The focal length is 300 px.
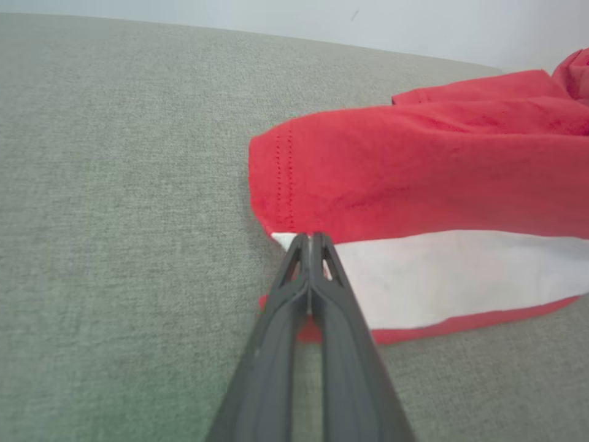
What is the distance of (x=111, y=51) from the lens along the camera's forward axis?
235 mm

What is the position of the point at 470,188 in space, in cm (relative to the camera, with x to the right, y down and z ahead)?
(8.1, -1.5, 13.3)

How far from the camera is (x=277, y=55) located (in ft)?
0.93

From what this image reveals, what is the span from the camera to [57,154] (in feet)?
0.50

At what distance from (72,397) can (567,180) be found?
8.52 inches

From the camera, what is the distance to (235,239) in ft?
0.46

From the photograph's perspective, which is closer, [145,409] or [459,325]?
[145,409]

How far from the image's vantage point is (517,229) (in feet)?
0.49

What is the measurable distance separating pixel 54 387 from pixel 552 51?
3.130 feet

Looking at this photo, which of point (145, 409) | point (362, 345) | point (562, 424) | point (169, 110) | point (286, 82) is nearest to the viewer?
point (362, 345)

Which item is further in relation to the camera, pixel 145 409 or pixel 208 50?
pixel 208 50

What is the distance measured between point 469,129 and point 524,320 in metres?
0.10

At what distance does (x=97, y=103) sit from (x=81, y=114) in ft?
0.04

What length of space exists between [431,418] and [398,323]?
0.125ft

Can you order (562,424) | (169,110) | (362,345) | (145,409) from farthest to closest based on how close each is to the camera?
(169,110) → (562,424) → (145,409) → (362,345)

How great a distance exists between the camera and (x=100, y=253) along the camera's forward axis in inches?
4.89

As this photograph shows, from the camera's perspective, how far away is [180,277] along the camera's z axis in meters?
0.12

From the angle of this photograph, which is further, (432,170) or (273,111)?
(273,111)

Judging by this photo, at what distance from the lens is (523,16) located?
572mm

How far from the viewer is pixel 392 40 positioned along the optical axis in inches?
22.44

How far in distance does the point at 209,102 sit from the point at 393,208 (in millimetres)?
141

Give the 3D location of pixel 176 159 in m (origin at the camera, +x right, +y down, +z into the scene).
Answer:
(-0.063, -0.033, 0.163)

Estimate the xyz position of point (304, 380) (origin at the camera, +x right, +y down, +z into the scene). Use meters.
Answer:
(0.004, 0.059, 0.107)
